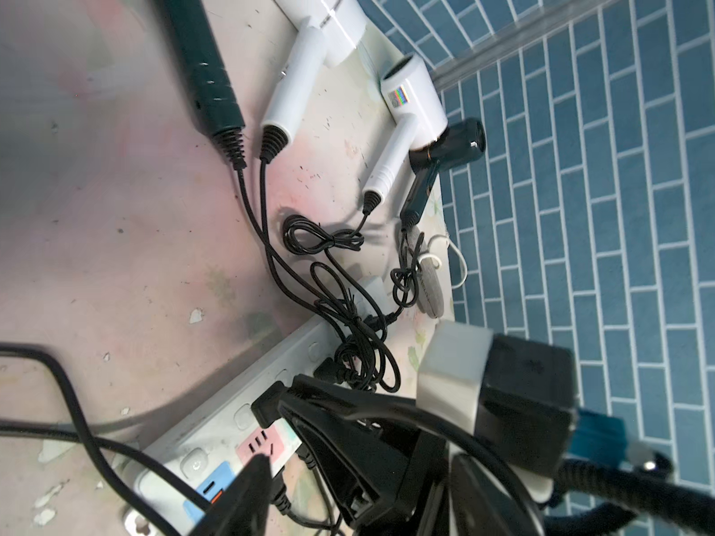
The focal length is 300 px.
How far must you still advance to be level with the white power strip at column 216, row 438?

0.081 m.

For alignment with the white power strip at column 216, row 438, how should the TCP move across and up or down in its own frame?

Left by 0.102 m, then down by 0.095 m.

